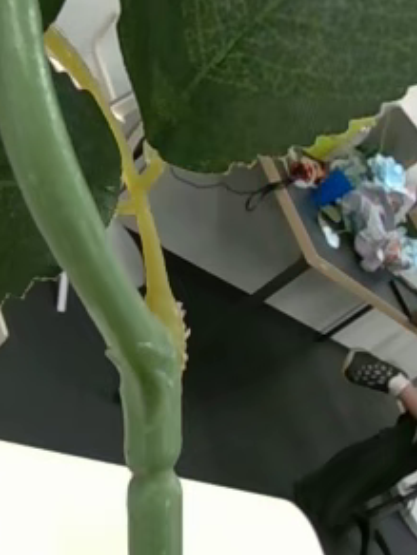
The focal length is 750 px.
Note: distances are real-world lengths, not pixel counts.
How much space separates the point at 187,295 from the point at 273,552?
6.745ft

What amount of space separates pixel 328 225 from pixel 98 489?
59.59 inches

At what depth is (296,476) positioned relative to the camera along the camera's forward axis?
8.801ft

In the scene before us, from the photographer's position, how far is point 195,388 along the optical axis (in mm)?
2506

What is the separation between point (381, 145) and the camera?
2.490m

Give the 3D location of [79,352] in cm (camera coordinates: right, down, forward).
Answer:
(-37.2, 21.8, 211.7)

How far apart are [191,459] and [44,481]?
64.20 inches

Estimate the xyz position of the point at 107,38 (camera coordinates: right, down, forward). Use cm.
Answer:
(-27.3, -63.9, 205.2)

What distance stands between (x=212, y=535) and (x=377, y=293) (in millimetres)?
1416

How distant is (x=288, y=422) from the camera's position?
2889 mm

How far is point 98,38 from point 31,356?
87.5 cm

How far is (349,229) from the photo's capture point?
2163mm

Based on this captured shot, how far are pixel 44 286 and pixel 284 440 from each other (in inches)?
44.24

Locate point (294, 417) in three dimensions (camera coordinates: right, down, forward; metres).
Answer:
(0.339, 0.562, 2.970)

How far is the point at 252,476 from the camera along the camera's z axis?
2.447 m

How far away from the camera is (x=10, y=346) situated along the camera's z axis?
1903mm

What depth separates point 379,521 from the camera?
9.938 feet

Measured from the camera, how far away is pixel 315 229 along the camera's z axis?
1.987m
